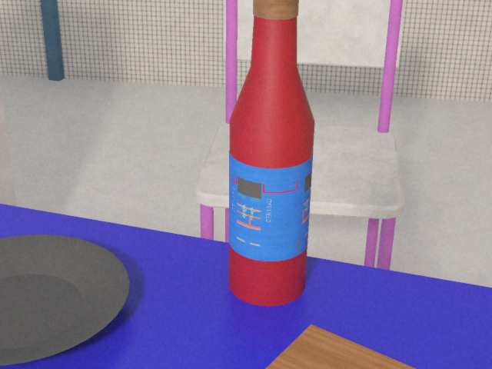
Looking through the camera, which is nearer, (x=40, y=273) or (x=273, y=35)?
(x=273, y=35)

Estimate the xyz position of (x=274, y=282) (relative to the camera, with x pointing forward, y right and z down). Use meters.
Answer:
(0.568, 0.021, 0.072)

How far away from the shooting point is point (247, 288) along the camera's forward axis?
575 mm

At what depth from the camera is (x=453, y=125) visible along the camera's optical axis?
313.6 centimetres

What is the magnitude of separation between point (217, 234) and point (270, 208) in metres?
1.809

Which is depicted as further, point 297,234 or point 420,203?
point 420,203

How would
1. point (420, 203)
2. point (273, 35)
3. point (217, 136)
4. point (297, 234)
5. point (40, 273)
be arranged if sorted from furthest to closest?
point (420, 203), point (217, 136), point (40, 273), point (297, 234), point (273, 35)

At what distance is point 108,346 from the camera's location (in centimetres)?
53.3

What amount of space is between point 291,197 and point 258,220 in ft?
0.095

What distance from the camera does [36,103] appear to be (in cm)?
329.1

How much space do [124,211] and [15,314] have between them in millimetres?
1919

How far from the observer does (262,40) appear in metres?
0.502

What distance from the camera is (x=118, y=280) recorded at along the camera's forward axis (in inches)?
22.61

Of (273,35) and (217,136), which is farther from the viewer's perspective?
(217,136)

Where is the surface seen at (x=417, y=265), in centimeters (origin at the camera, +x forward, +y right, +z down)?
(220.3, 49.3, 23.3)

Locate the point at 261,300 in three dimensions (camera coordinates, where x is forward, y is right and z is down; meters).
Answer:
(0.575, 0.012, 0.087)

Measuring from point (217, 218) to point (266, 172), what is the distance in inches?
75.11

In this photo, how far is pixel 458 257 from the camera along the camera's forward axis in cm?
224.6

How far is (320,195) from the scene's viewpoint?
1.593 meters

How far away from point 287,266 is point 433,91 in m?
2.977

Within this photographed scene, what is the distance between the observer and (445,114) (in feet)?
10.654

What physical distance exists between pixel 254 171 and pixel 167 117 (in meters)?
2.679

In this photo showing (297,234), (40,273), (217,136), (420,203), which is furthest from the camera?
(420,203)
